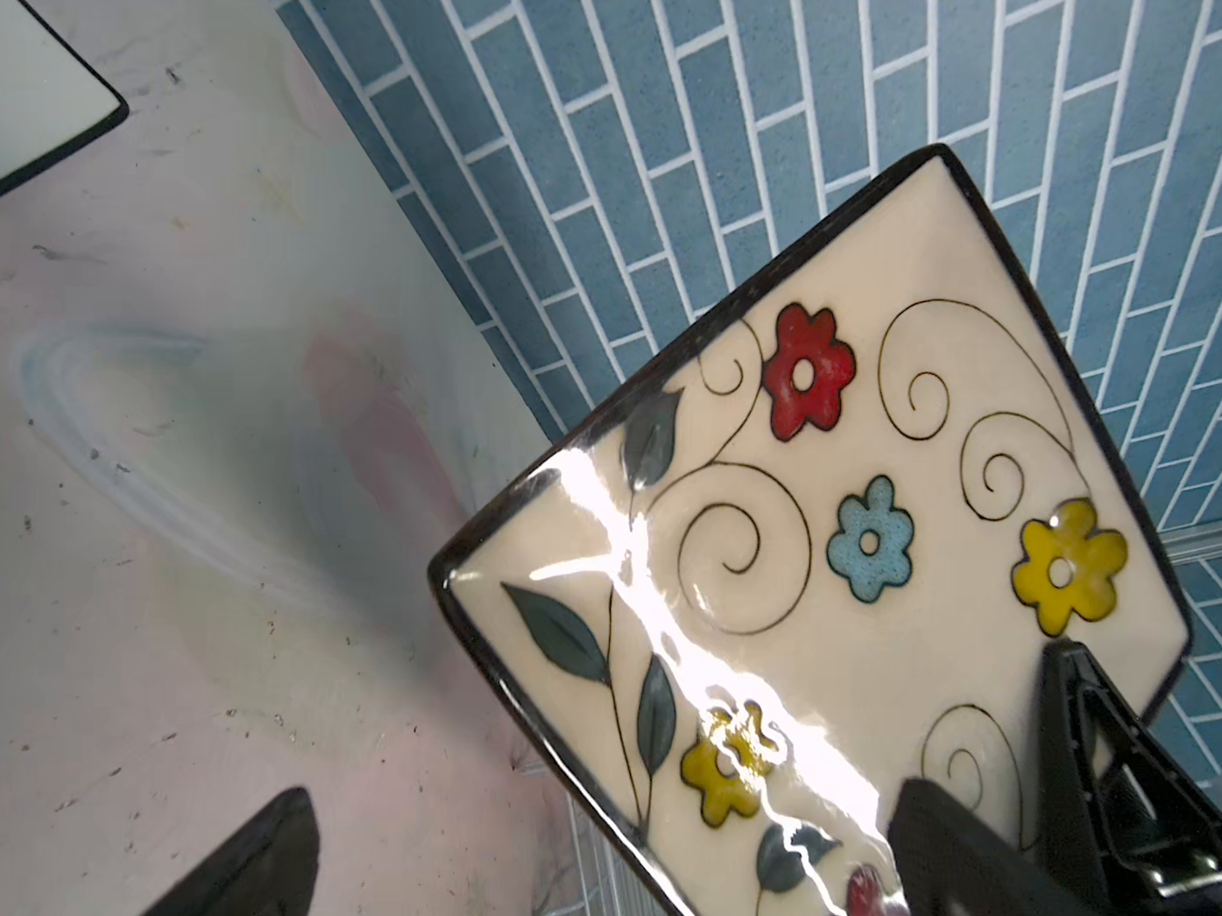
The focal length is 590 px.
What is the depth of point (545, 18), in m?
0.381
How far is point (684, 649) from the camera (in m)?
0.165
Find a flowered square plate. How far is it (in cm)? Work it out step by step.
Location: (758, 600)
Edge pixels: (665, 349), (1033, 812)
Span in the image = √((1033 - 665)² + (812 - 349)²) = 591 px
Real span ≈ 18.6 cm
Distance = focal length · real span / span in the image = 590 · 18.6 / 591 = 18.6 cm
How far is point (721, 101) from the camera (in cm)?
41.6
